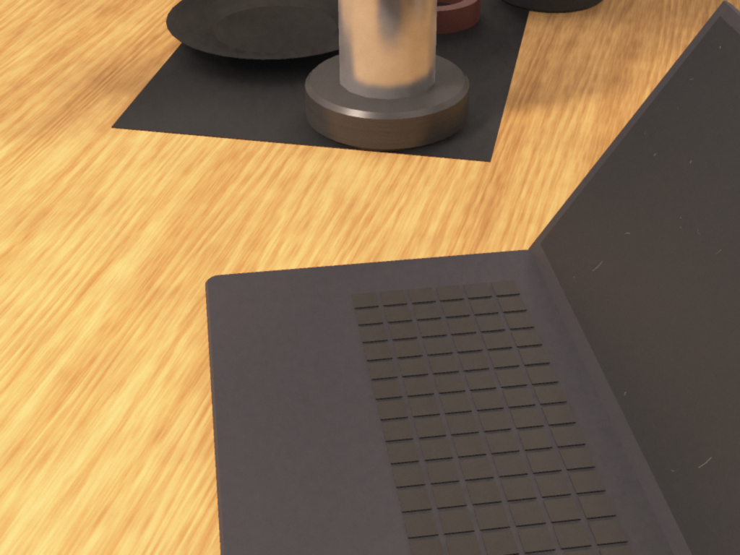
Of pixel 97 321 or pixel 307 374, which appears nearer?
pixel 307 374

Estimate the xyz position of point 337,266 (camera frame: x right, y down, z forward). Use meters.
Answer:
(-0.023, -0.008, 0.852)

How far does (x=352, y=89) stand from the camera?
1028 millimetres

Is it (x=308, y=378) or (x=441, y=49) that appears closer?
(x=308, y=378)

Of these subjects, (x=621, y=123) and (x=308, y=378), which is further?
(x=621, y=123)

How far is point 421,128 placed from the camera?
100.8cm

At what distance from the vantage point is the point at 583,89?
111.7 cm

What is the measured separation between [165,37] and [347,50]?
0.28 m

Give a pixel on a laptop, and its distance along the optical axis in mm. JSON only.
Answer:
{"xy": [509, 368], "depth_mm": 756}

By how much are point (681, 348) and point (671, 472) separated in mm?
73

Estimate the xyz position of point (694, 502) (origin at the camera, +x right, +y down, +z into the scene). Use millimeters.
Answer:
(165, 115, 629)

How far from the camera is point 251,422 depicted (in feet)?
2.35

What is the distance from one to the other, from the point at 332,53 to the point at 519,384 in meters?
0.54

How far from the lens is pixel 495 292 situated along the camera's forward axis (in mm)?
823

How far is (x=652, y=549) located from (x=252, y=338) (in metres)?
0.28

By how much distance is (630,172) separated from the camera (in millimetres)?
799

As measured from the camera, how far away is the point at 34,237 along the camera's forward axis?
2.983 ft

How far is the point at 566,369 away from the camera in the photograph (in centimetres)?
75.4
